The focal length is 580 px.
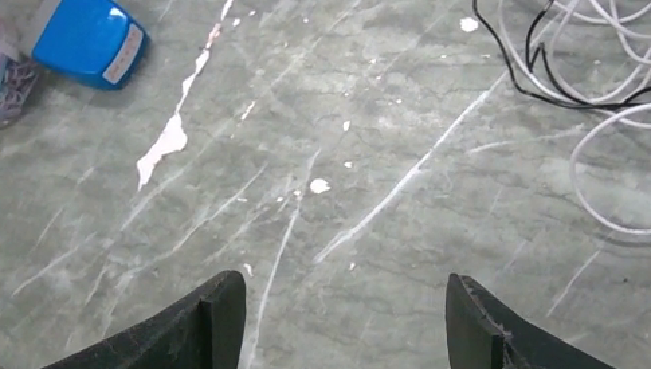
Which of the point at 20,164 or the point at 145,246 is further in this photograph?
the point at 20,164

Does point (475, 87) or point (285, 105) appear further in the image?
point (285, 105)

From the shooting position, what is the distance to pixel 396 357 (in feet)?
0.72

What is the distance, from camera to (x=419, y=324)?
0.22 meters

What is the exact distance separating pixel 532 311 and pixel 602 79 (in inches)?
3.80

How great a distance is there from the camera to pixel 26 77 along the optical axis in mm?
309

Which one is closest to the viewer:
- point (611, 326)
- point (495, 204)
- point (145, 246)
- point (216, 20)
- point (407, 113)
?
point (611, 326)

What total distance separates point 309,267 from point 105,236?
103mm

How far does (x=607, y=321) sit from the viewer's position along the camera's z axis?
201mm

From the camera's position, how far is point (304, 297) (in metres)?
0.24

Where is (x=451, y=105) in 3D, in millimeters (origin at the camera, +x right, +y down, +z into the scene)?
(53, -33, 244)

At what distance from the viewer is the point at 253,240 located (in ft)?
0.83

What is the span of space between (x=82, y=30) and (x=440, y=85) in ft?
0.57

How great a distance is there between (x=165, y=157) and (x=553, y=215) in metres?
0.18

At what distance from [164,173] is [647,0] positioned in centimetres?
22.2

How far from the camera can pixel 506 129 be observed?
0.23m

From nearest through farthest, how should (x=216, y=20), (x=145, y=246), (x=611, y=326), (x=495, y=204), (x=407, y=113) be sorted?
1. (x=611, y=326)
2. (x=495, y=204)
3. (x=407, y=113)
4. (x=145, y=246)
5. (x=216, y=20)

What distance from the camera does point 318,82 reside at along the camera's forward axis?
0.874ft

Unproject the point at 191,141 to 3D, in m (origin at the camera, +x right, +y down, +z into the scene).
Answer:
(-0.062, -0.020, 0.279)

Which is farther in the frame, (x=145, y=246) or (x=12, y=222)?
(x=12, y=222)

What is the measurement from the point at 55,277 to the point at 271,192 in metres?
0.11

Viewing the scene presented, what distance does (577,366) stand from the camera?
3.21 inches

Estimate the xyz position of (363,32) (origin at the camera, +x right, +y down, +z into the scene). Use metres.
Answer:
(0.017, -0.068, 0.267)
